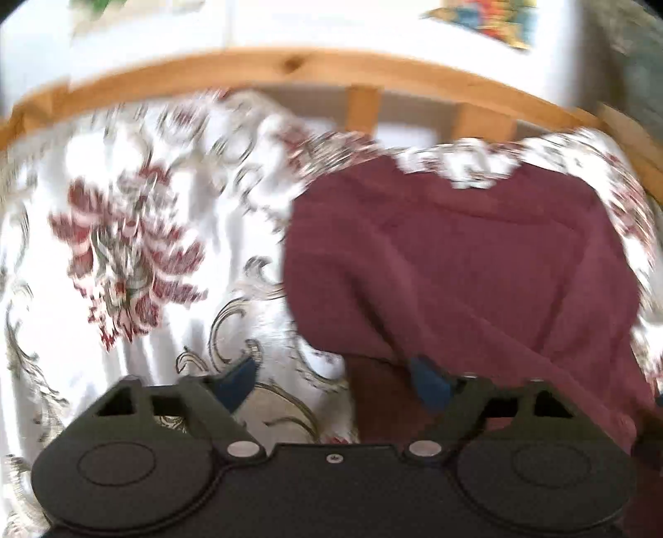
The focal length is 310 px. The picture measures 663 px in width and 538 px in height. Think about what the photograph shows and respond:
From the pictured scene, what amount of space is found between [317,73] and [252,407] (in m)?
0.43

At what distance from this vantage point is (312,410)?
0.21 m

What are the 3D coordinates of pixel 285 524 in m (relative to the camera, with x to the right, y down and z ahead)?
(-0.008, 0.039, 0.039)

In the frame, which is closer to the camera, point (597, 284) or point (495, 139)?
point (597, 284)

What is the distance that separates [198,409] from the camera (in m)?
0.07

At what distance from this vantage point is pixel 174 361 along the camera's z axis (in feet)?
0.69

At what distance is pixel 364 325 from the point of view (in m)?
0.25

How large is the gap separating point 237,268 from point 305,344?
102 millimetres

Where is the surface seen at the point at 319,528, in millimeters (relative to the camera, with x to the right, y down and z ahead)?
(-2, 39, 39)

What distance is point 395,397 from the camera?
8.52 inches

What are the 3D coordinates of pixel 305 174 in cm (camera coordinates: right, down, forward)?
(-3.8, -14.5, 38.8)

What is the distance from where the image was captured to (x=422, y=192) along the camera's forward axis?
13.99 inches

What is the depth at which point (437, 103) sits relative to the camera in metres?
0.44

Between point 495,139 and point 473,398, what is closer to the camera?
point 473,398

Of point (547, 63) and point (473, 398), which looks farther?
point (547, 63)

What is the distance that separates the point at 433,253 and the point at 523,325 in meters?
0.12

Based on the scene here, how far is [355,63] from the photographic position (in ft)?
1.21

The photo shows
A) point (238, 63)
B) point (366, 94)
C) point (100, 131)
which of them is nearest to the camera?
point (100, 131)

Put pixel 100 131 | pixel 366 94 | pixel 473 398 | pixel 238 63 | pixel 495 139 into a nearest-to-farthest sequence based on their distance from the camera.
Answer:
pixel 473 398
pixel 100 131
pixel 238 63
pixel 366 94
pixel 495 139

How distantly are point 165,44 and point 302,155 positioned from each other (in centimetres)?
32.5

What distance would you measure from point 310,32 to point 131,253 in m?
0.43

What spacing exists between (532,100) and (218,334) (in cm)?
62.5

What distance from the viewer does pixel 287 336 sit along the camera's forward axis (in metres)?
0.24
